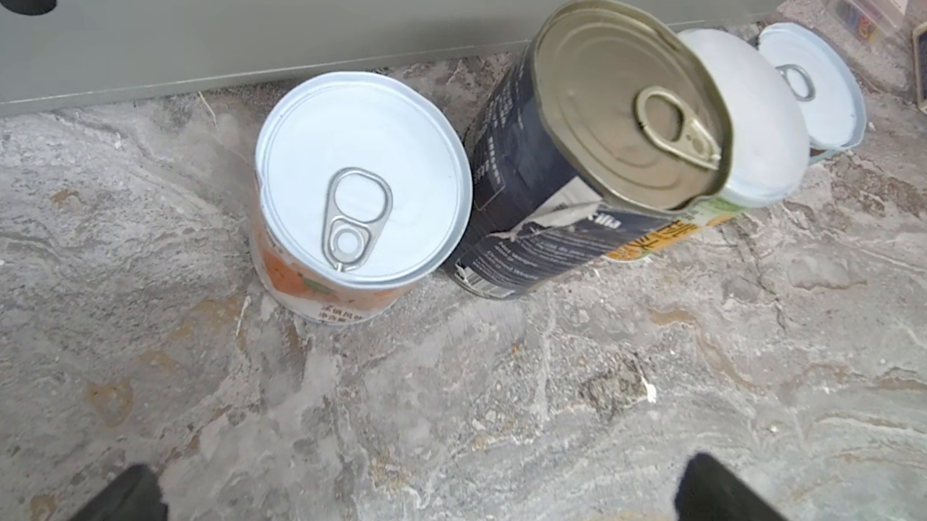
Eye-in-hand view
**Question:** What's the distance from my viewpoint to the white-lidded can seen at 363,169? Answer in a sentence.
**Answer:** From the viewpoint of this photo, the white-lidded can seen at 363,169 is 18 centimetres away.

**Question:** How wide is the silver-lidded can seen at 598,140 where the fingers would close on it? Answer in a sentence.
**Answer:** The true width of the silver-lidded can seen at 598,140 is 9 centimetres.

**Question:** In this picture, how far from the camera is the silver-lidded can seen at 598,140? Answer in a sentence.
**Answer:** Relative to the camera, the silver-lidded can seen at 598,140 sits at a depth of 16 centimetres.

